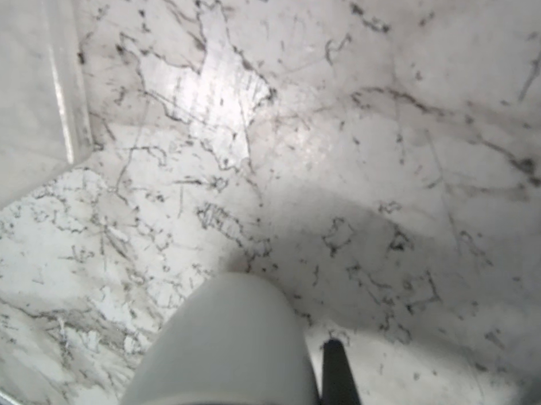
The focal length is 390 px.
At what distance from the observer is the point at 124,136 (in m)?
0.106

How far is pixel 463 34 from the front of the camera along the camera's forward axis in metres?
0.064

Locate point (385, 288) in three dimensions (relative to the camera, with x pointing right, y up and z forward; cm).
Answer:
(2.9, -2.0, 9.8)

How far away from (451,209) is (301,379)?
46 mm

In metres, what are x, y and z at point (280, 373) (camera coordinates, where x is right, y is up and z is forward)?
(0.002, -0.031, 0.082)

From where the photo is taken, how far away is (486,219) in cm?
7.9

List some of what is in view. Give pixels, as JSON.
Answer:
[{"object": "small white dish", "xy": [224, 367]}]

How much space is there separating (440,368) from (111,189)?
0.102m

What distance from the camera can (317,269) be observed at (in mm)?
103

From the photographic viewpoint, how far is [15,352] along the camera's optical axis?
7.46 inches

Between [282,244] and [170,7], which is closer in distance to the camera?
[170,7]

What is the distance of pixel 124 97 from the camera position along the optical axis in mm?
100

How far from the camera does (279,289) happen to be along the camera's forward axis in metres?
0.111

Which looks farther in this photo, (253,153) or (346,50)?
(253,153)

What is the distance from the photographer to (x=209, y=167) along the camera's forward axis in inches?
3.96

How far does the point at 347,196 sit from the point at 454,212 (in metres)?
0.024

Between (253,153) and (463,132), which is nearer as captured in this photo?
(463,132)
